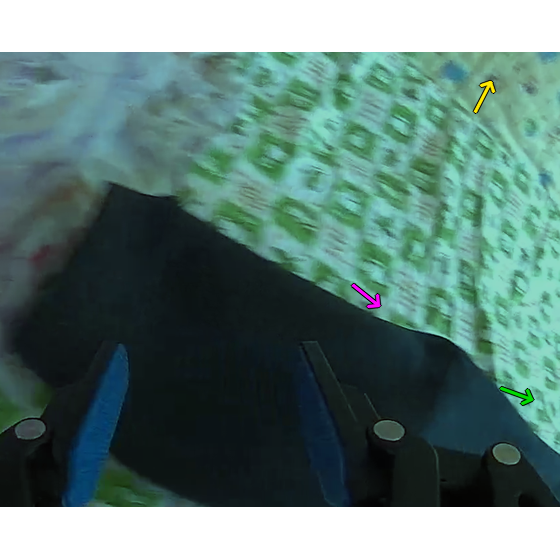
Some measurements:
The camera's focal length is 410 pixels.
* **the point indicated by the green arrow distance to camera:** 39.0 cm
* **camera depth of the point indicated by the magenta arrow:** 32.4 cm
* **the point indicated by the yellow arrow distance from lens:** 45.1 cm
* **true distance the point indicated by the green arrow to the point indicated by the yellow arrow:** 38.8 cm
